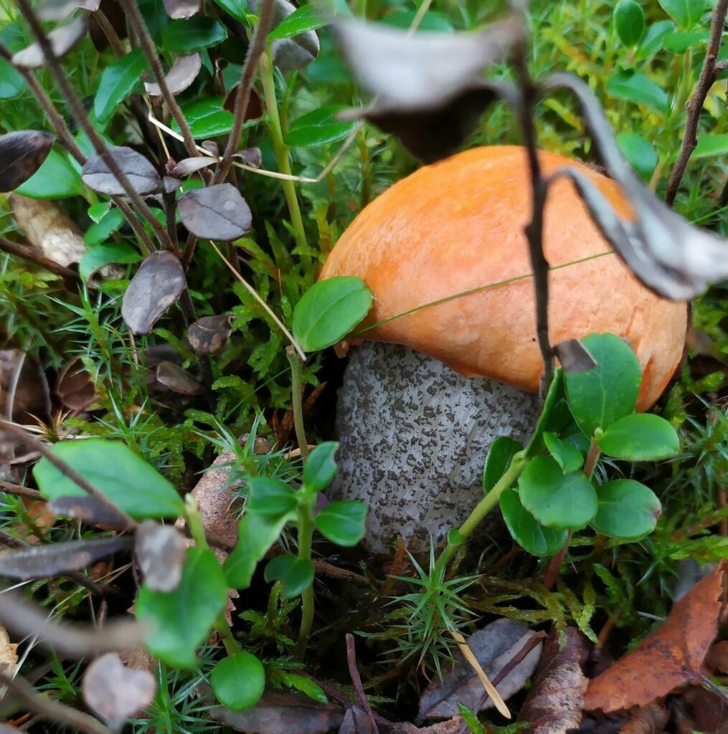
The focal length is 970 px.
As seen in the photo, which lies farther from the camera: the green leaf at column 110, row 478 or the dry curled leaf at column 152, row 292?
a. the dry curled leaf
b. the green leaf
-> a. the dry curled leaf
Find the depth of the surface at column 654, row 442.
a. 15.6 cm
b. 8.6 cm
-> a. 15.6 cm
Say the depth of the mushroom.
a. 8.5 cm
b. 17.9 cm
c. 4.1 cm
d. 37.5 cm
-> b. 17.9 cm
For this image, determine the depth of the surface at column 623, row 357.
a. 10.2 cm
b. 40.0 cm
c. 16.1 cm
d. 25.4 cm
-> c. 16.1 cm
